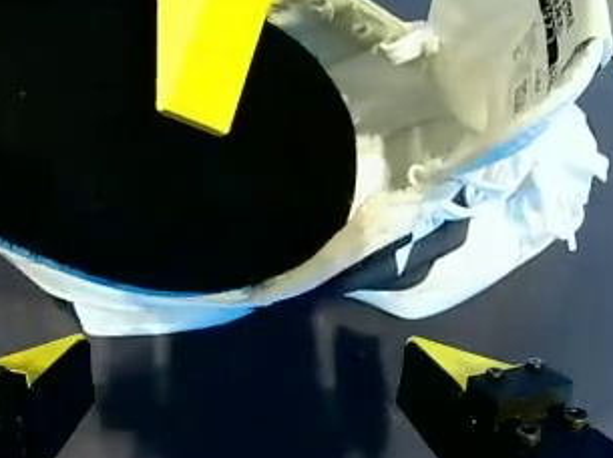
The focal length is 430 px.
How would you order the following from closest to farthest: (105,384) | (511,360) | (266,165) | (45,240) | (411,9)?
(45,240) → (266,165) → (105,384) → (511,360) → (411,9)

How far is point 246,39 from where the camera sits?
0.085m

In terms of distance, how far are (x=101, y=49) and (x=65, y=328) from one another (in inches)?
6.38

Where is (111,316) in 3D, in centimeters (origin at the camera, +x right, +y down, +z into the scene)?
(-8.5, 4.1, 17.2)

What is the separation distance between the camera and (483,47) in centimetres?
11.7

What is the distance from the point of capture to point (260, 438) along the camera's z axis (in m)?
0.183

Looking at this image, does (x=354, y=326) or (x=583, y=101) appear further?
(x=583, y=101)

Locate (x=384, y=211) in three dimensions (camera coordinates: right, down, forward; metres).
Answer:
(0.020, -0.004, 0.109)

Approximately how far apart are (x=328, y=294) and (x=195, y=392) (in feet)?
0.259

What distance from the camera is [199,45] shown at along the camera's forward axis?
0.077m

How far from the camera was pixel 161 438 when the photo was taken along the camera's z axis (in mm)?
175

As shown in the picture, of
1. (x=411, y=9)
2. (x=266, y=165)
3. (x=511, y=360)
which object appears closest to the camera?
(x=266, y=165)

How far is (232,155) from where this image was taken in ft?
0.311

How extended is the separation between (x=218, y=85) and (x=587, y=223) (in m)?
0.266

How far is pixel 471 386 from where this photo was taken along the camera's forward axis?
0.080 metres

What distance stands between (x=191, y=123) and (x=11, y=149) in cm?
3.8

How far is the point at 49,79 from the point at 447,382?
0.102m

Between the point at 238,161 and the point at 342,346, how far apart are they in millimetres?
132

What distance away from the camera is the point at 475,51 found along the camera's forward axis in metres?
0.121

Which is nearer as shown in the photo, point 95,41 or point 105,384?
point 95,41

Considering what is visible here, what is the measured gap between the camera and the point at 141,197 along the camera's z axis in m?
0.077

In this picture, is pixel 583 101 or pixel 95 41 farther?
pixel 583 101

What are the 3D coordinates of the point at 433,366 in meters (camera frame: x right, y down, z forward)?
(0.031, 0.034, 0.098)
